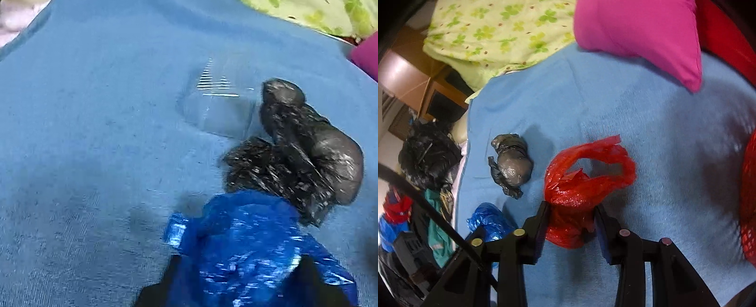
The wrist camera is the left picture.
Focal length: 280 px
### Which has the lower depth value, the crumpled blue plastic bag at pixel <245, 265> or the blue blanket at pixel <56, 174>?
The crumpled blue plastic bag is closest.

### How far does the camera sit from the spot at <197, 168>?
It's 21.1 centimeters away.

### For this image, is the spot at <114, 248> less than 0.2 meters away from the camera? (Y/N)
Y

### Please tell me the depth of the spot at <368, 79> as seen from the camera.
The camera is 39.6 centimeters from the spot at <368, 79>.

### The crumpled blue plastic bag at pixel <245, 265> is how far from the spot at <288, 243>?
Straight line: 2.1 centimeters.

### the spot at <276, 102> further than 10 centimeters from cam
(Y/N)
Y

